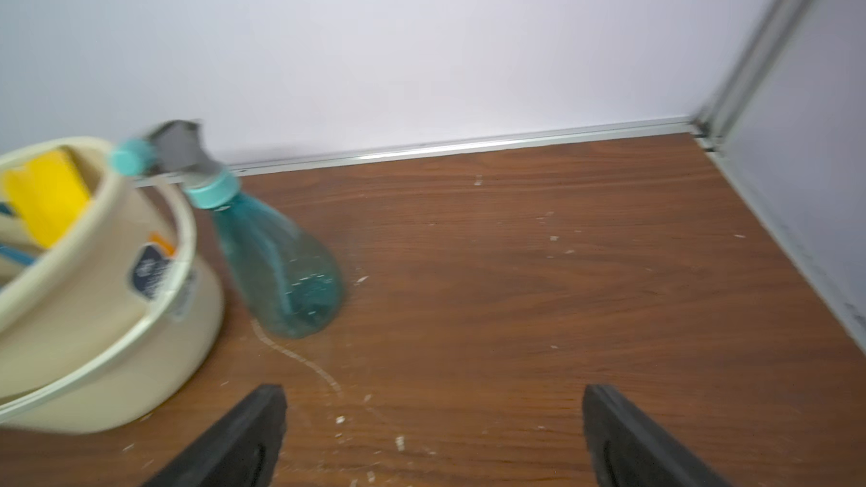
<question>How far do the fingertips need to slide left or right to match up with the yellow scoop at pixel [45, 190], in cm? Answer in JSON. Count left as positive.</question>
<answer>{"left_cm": 35.0}</answer>
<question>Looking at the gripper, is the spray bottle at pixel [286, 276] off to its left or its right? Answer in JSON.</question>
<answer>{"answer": "left"}</answer>
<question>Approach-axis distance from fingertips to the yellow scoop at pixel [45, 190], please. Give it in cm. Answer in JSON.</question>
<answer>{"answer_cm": 21.3}</answer>
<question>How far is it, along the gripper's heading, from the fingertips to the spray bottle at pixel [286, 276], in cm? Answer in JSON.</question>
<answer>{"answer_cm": 18.0}</answer>
